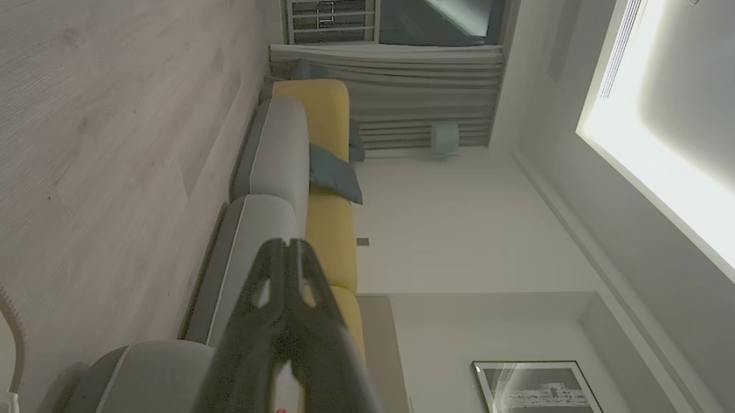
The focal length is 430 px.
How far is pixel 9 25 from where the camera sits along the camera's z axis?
58.9cm

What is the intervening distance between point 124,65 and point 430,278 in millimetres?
2584

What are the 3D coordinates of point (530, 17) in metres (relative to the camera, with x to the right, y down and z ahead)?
(1.506, -1.788, 4.233)

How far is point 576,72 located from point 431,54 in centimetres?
130.1

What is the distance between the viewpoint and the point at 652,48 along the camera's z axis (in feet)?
11.302

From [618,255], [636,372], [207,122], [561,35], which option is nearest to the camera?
[207,122]

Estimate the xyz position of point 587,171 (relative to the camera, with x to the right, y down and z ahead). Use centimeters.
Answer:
(189.3, -30.9, 403.8)

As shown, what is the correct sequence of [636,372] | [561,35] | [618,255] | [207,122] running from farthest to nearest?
[561,35], [618,255], [636,372], [207,122]

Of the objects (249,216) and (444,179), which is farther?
(444,179)

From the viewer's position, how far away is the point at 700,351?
294.9cm

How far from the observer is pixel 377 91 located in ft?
14.495

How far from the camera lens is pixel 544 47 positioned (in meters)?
4.443

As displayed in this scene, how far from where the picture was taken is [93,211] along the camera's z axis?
0.839 meters

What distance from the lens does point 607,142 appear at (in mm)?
3798

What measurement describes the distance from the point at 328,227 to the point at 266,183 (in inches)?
32.32

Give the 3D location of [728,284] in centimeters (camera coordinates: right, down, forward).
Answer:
(211.6, 45.9, 280.3)

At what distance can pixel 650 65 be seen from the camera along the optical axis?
3.483 meters

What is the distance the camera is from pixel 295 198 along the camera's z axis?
2.203m

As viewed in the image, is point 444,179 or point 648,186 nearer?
point 648,186

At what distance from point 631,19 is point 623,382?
8.597 ft

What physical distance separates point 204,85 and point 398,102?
9.973 ft

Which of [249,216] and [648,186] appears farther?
[648,186]

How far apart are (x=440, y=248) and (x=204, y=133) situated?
2.267 m
